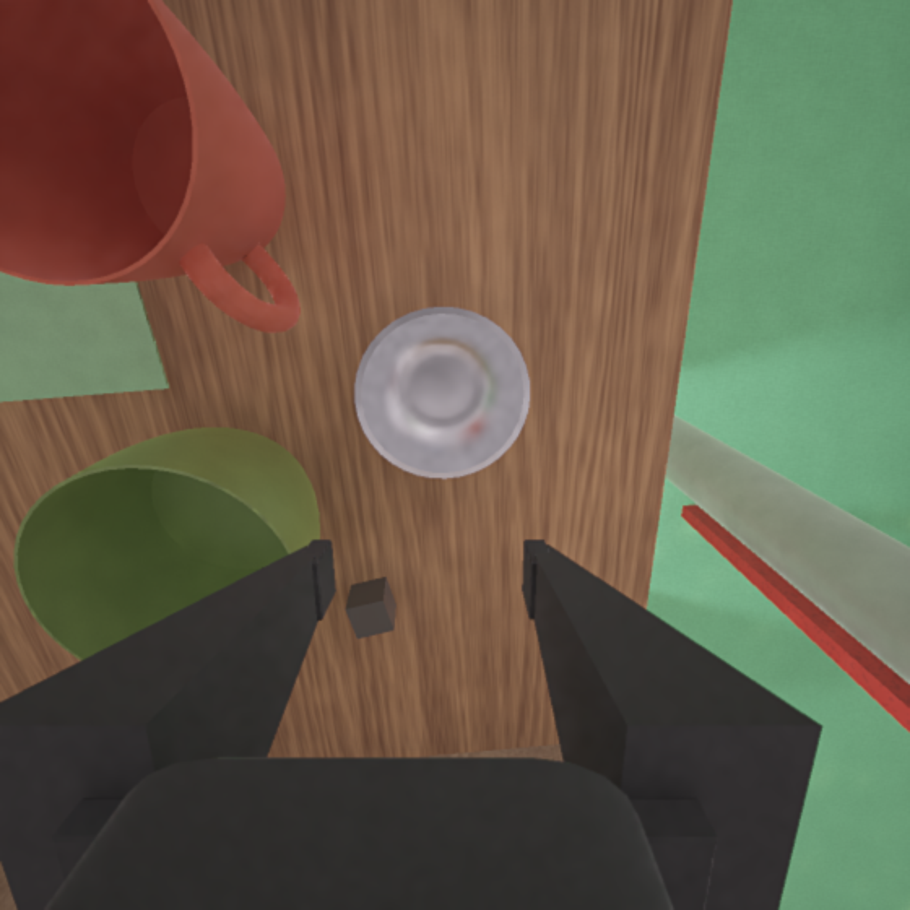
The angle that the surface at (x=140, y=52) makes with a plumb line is 6°.
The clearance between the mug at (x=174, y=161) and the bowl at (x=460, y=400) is 1.3 inches.
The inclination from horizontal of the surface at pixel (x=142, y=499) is 71°.
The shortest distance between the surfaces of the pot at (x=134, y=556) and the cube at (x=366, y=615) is 1.4 inches.
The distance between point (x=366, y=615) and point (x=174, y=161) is 9.6 inches.
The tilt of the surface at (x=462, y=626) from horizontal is 0°.
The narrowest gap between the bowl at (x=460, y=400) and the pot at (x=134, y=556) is 1.5 inches.
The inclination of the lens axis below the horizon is 68°.
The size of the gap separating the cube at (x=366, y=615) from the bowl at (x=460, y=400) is 3.3 inches.
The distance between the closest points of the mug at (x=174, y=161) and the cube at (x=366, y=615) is 6.3 inches.
